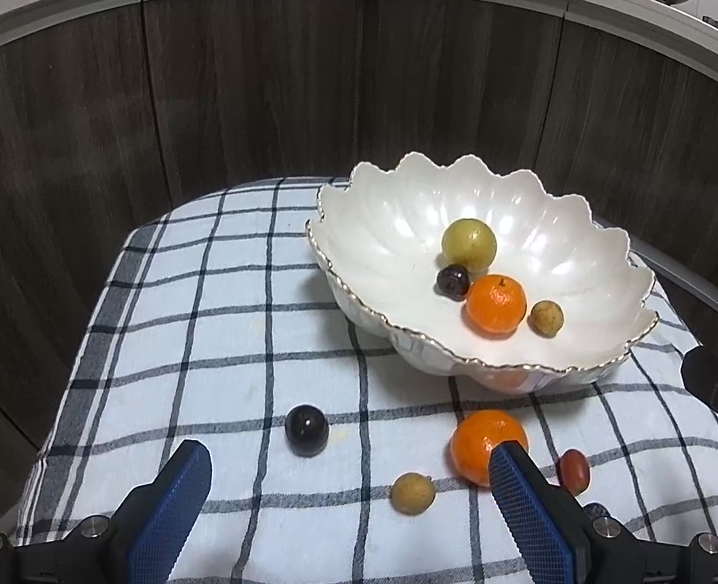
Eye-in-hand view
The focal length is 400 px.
| farther item, pixel (159, 249) vs pixel (81, 488) | Pixel (159, 249). |
| farther item, pixel (298, 391) vs pixel (172, 113) | Pixel (172, 113). |
| farther item, pixel (80, 458) vs pixel (119, 407) | Pixel (119, 407). |
| d(pixel (172, 113), pixel (81, 488)) | 486 mm. |
| spatial distance pixel (259, 313) to pixel (298, 391) | 81 mm. |
